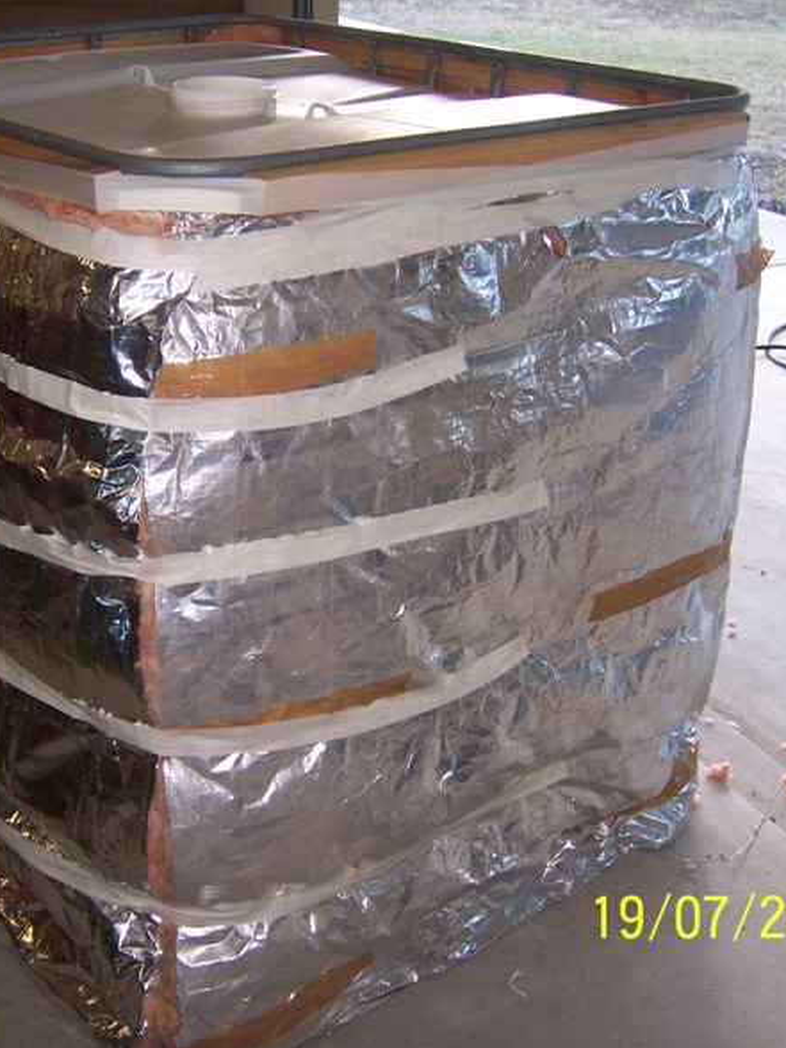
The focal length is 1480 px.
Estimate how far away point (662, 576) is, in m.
2.119
